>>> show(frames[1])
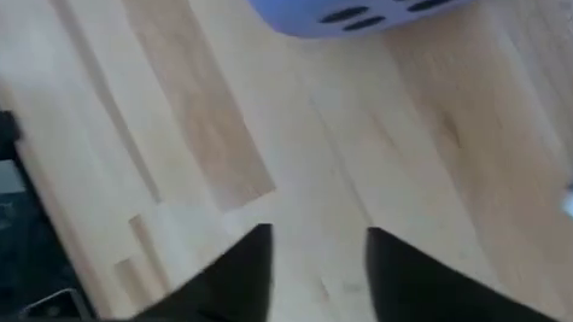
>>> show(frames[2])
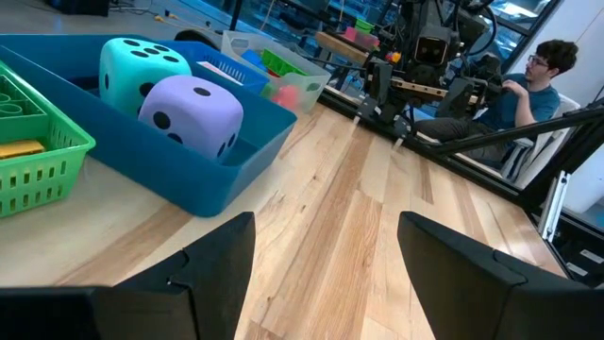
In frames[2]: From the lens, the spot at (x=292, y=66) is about 61.0 cm away.
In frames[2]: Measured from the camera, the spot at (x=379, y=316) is 26.9 cm away.
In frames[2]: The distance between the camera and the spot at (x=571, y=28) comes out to 345.6 cm.
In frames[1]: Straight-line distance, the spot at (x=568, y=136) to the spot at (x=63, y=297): 36.6 cm.
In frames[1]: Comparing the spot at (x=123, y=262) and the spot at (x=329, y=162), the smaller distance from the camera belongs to the spot at (x=329, y=162).
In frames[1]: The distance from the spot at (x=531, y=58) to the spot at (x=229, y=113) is 14.8 cm.
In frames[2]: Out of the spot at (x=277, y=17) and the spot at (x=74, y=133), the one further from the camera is the spot at (x=277, y=17).
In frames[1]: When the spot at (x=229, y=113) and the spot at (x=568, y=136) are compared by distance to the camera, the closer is the spot at (x=568, y=136).
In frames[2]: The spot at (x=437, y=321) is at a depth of 8.3 cm.
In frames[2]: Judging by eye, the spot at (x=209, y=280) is 6.5 cm from the camera.
